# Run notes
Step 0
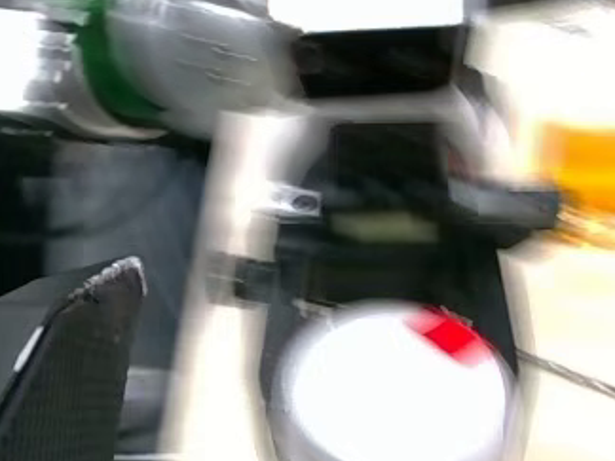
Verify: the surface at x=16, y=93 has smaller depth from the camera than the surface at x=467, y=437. No.
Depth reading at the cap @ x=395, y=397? 102 mm.
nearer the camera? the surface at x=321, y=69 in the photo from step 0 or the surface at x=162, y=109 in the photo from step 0 The surface at x=321, y=69 in the photo from step 0.
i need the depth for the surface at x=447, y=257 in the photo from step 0 170 mm.
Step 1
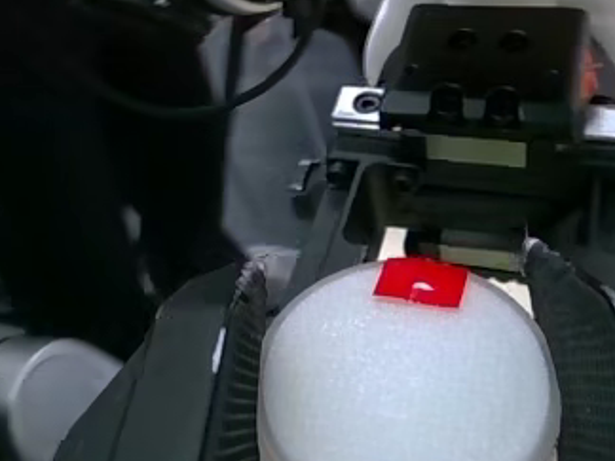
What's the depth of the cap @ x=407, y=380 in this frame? 86 mm.
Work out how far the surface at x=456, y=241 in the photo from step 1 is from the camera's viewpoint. 158 mm.
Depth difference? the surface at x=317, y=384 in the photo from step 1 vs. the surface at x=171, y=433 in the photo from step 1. 23 mm.
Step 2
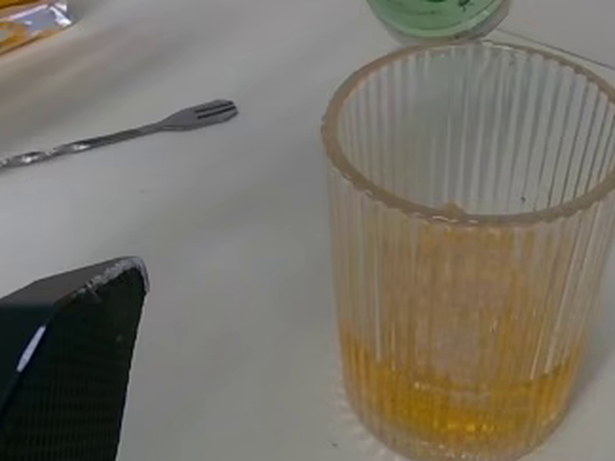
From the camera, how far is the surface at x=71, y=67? 361 mm.
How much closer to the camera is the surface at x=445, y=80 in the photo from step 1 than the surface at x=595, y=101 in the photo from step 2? 35 mm.
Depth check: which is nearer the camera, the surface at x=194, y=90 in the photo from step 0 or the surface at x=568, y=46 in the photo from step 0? The surface at x=194, y=90 in the photo from step 0.
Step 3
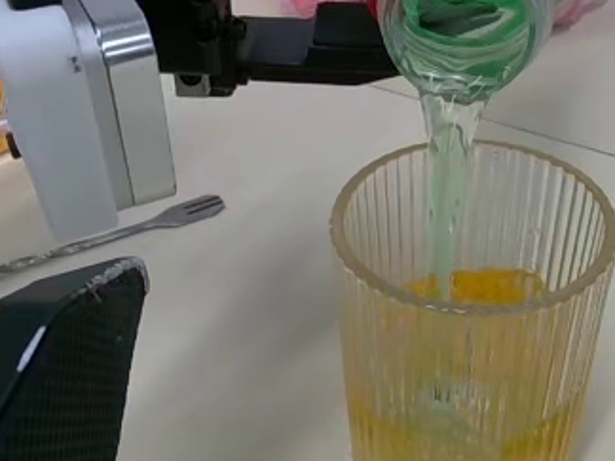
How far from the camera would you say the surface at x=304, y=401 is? 250 mm.
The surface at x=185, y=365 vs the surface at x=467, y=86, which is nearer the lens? The surface at x=467, y=86.
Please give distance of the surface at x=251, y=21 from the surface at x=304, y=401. 123 mm.
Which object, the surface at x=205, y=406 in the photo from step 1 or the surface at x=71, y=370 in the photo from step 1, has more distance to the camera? The surface at x=71, y=370 in the photo from step 1.
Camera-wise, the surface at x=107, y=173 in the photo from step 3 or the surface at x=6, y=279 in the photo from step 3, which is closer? The surface at x=107, y=173 in the photo from step 3.
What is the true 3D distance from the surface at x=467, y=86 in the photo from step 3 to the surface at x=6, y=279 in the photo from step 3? 215 mm.
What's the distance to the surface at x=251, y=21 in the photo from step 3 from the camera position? 219 mm.
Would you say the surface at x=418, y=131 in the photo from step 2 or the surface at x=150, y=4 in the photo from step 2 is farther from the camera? The surface at x=150, y=4 in the photo from step 2.
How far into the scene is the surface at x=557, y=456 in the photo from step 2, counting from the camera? 199 mm.
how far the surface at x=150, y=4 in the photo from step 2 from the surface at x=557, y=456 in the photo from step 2 311 mm.
